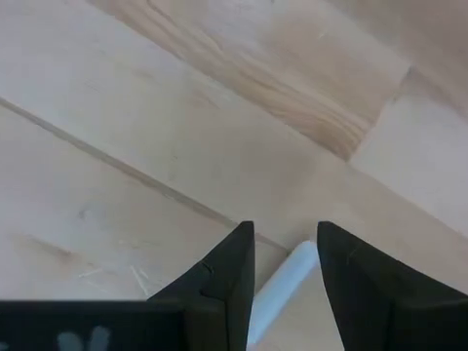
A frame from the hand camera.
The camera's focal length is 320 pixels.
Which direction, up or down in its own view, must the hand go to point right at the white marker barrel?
Down
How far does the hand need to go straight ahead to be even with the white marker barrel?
0.5 in
